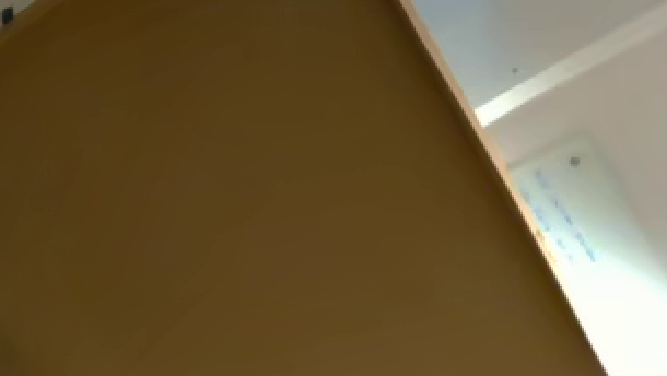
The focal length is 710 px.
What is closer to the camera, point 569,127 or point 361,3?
point 361,3

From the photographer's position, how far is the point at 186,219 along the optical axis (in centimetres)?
97.9

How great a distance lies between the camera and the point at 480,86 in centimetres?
213.2

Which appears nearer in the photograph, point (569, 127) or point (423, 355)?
point (423, 355)

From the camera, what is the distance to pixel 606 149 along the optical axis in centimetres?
244.9

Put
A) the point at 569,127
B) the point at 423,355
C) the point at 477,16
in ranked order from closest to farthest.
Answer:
1. the point at 423,355
2. the point at 477,16
3. the point at 569,127

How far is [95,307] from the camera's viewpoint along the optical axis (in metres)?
0.997

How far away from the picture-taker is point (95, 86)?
994mm

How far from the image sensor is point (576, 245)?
8.167 feet

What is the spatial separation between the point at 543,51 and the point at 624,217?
70.2 centimetres

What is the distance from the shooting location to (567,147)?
96.67 inches

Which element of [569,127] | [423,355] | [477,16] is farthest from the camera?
[569,127]

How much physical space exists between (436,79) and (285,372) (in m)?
0.435

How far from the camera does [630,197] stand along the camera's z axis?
2.461 m

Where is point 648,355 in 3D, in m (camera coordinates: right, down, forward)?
(1.049, 0.568, 2.501)

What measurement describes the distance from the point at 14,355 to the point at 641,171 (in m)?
2.079

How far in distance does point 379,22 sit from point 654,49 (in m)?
1.764

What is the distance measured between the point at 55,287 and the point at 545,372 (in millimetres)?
687

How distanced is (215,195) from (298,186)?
0.117m

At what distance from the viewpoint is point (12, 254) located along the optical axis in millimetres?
1014

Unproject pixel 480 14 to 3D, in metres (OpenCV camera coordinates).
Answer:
(0.405, -0.491, 2.124)

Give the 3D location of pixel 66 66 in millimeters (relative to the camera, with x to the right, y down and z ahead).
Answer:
(-386, -176, 1000)
